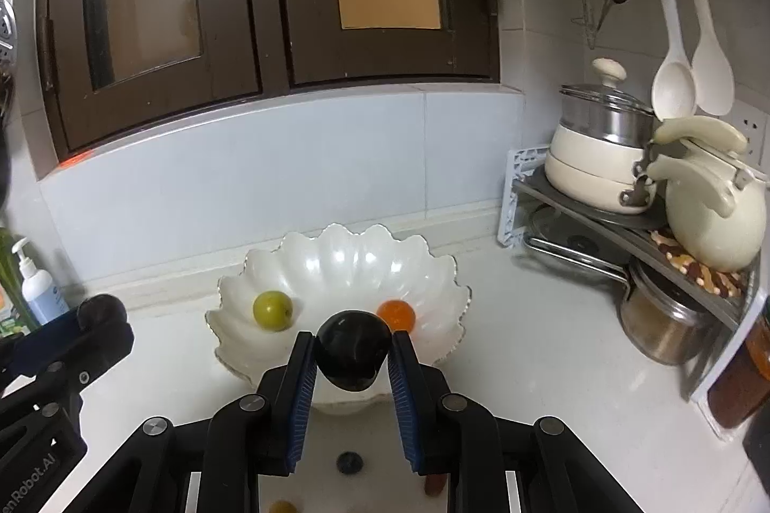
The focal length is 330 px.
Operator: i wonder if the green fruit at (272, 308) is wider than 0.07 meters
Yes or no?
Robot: No.
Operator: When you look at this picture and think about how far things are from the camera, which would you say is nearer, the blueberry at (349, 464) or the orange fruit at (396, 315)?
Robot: The blueberry.
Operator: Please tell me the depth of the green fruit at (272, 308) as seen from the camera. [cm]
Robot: 36.7 centimeters.
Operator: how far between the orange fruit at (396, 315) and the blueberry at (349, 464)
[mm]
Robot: 165 millimeters.
